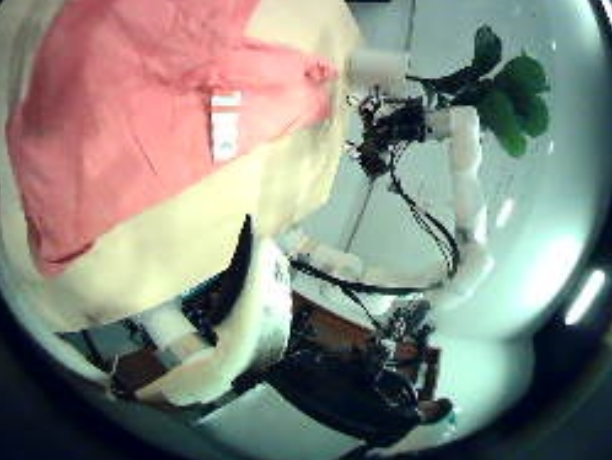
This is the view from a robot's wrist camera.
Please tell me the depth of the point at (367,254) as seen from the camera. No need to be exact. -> 152 centimetres.
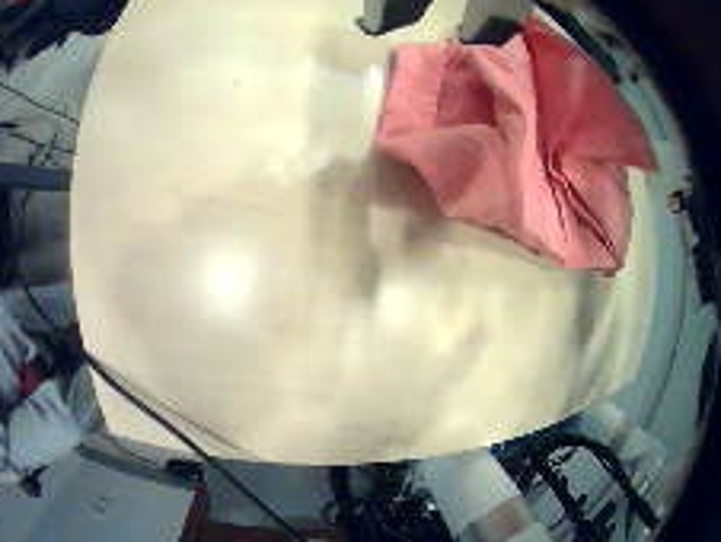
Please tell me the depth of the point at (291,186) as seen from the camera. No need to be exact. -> 15 centimetres.
